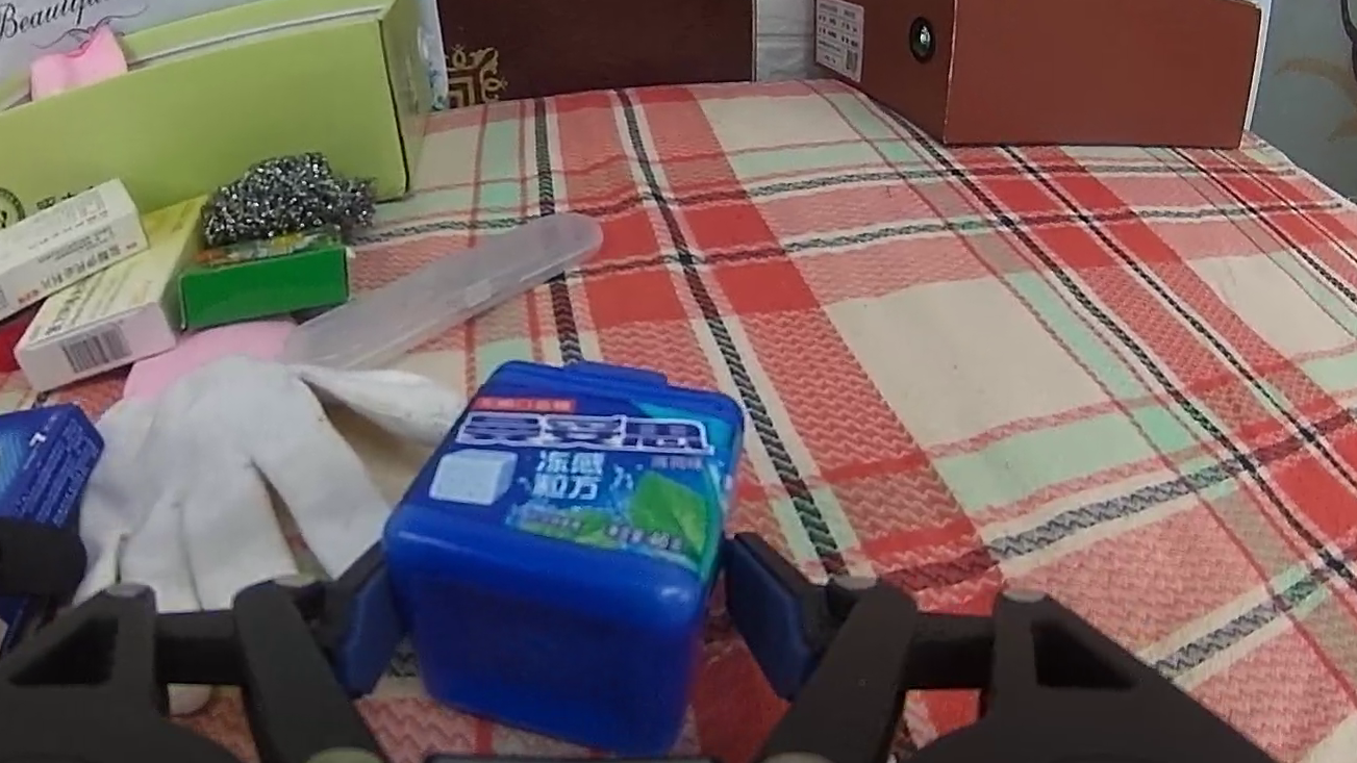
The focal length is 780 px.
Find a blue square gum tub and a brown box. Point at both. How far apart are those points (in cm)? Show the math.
Blue square gum tub: at (568, 537), depth ~ 10.8 cm
Brown box: at (1035, 37), depth ~ 33.5 cm
Difference across the image ~ 31.9 cm
Depth difference = 33.5 - 10.8 = 22.7 cm
Total distance = sqrt(difference across the image**2 + depth difference**2) = sqrt(31.9**2 + 22.7**2) = 39.2 cm
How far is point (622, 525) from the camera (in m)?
0.110
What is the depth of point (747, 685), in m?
0.150
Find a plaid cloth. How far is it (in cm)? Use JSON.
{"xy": [984, 331], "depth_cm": 25.0}
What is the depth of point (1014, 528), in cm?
17.6
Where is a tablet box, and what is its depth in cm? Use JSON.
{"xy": [6, 486], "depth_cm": 16.7}
